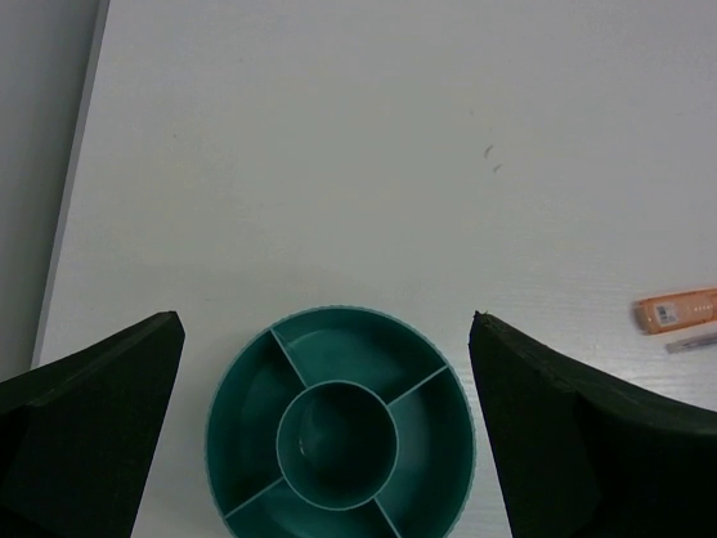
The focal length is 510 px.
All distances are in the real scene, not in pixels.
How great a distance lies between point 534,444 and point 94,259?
38.9cm

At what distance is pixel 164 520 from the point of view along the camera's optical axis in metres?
0.349

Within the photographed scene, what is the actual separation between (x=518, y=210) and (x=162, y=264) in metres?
0.288

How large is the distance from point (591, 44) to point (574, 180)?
137 mm

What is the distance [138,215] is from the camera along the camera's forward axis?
408 millimetres

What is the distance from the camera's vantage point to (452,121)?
1.410ft

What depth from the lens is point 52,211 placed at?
1.679ft

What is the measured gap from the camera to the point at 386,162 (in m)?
0.420

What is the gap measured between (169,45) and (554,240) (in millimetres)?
377

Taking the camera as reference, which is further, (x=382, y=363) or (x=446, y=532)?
(x=382, y=363)

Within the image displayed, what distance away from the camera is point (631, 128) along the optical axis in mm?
428

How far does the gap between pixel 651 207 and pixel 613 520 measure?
401 mm

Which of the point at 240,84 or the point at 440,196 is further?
the point at 240,84

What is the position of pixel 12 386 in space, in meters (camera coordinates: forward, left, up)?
(0.088, 0.062, -0.021)

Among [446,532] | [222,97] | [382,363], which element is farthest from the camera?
[222,97]

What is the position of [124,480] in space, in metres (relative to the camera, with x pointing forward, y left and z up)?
(0.112, 0.053, -0.048)

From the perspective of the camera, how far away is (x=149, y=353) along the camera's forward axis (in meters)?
0.126

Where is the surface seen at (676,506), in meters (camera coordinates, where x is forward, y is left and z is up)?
(0.060, -0.037, -0.028)

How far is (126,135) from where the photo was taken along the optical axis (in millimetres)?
427

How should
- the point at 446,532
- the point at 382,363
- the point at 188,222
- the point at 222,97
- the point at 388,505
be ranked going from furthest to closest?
the point at 222,97 → the point at 188,222 → the point at 382,363 → the point at 388,505 → the point at 446,532

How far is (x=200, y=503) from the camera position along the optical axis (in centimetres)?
35.2

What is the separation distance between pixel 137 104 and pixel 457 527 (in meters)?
0.425
